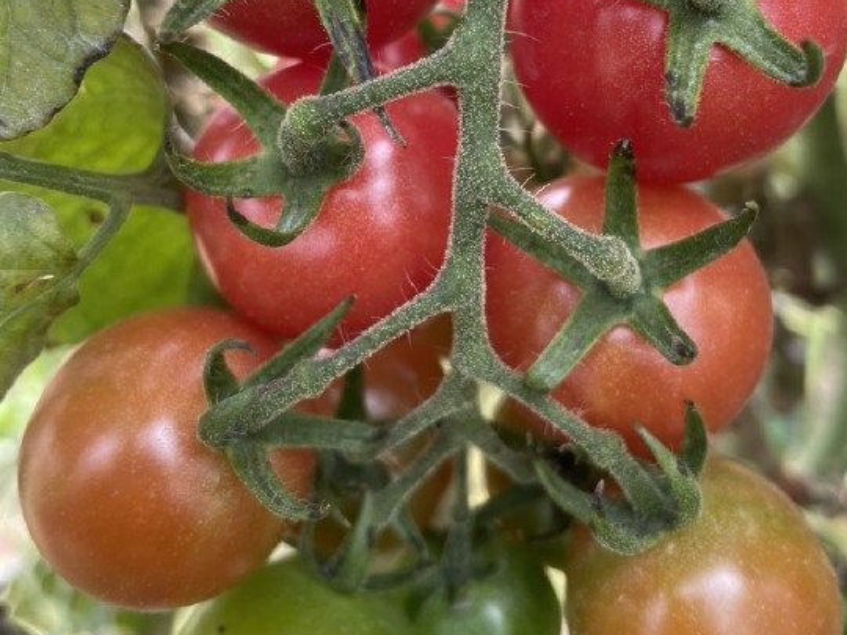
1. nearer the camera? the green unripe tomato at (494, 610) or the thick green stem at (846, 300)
green unripe tomato
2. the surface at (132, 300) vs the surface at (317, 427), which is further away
surface at (132, 300)
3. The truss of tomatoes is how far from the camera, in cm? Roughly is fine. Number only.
15
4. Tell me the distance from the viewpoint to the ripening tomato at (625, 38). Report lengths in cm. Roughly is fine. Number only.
15
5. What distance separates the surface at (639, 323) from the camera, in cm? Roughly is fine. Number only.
15
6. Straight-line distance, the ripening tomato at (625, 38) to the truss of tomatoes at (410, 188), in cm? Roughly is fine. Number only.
2
